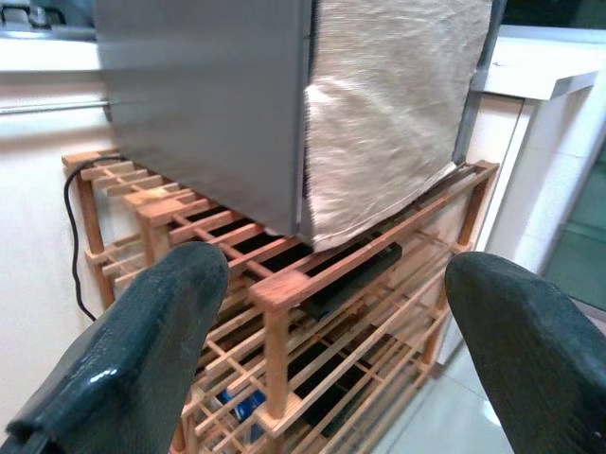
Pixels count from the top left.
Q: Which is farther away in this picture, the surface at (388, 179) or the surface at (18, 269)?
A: The surface at (18, 269) lies farther out.
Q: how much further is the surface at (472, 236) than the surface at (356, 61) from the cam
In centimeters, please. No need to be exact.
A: Approximately 50 cm.
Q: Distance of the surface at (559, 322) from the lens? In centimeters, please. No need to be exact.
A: I'd say 7 cm.
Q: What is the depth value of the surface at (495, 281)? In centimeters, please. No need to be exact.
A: Somewhere near 8 cm.
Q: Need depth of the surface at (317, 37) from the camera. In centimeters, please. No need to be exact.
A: The camera is 31 cm from the surface at (317, 37).
